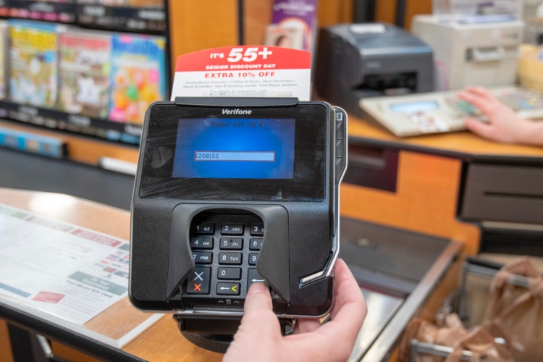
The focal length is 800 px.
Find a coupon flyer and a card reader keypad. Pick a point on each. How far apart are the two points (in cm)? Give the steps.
Coupon flyer: pixel (243, 73), depth ≈ 66.5 cm
Card reader keypad: pixel (223, 258), depth ≈ 62.5 cm
Difference across the image ≈ 15.0 cm
Depth difference = 66.5 − 62.5 = 4.0 cm
Straight-line distance = √(difference across the image² + depth difference²) = √(15.0² + 4.0²) = 15.5 cm
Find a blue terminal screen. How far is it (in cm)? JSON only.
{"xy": [234, 148], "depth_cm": 66.1}
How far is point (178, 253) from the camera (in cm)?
62.2
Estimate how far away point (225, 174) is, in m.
0.65
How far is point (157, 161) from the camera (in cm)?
65.6
